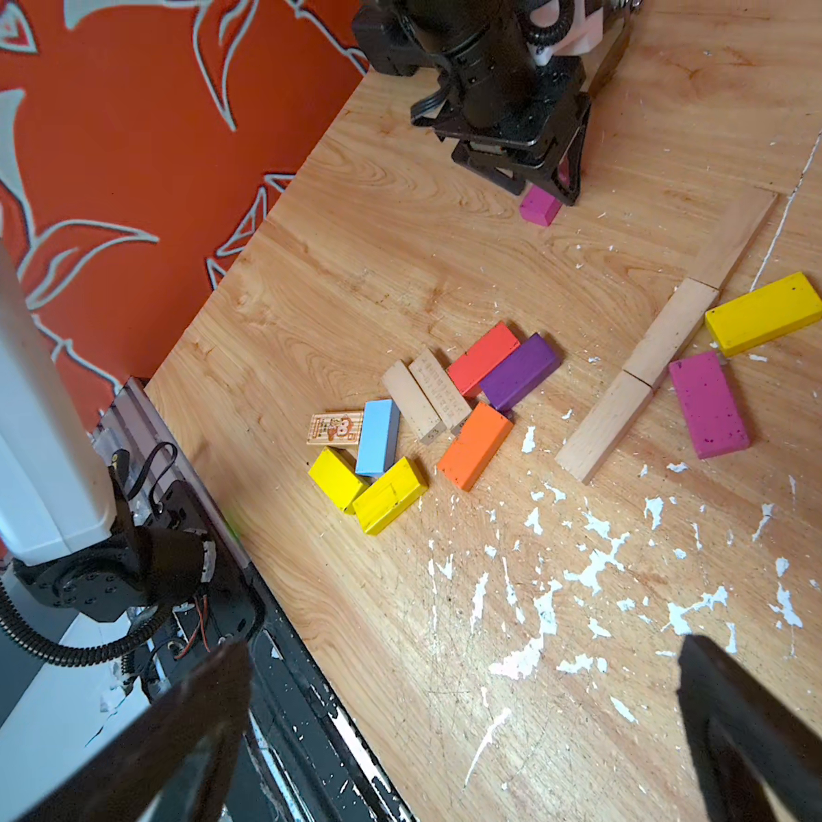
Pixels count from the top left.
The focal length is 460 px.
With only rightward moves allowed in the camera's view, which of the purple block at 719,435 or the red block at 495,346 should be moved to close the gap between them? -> the red block
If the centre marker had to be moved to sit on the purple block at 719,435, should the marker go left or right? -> right
